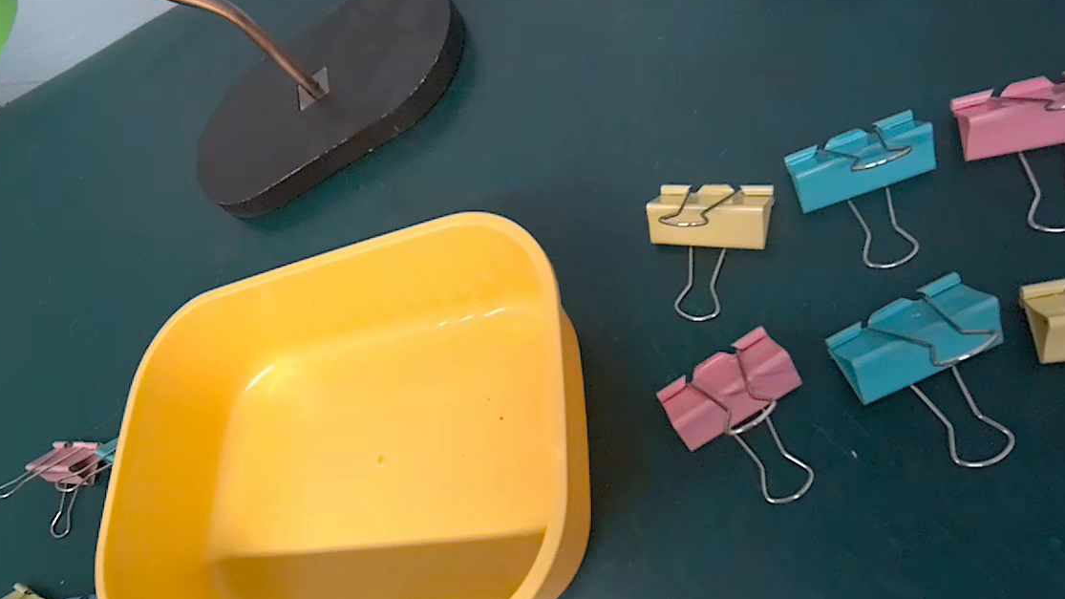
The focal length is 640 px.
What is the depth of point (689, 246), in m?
0.319
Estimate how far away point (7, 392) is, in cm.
57.9
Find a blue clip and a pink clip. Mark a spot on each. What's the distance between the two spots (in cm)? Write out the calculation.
Blue clip: at (870, 159), depth ~ 28.1 cm
Pink clip: at (1042, 111), depth ~ 25.7 cm
Difference across the image ~ 5.6 cm
Depth difference = 28.1 - 25.7 = 2.4 cm
Total distance = sqrt(difference across the image**2 + depth difference**2) = sqrt(5.6**2 + 2.4**2) = 6.1 cm
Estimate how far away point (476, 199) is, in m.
0.401
